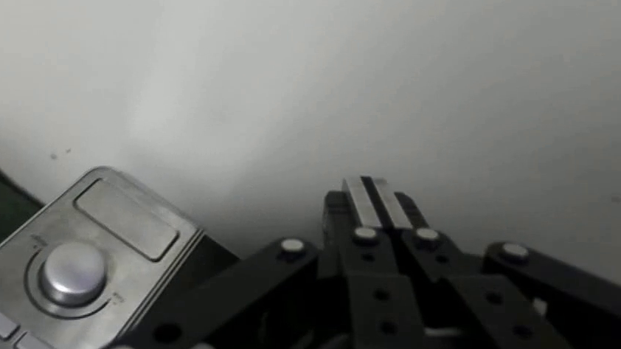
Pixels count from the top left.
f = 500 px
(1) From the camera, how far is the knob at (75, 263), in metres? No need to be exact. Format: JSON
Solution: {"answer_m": 0.25}
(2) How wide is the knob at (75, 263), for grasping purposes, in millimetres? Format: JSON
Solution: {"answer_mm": 31}
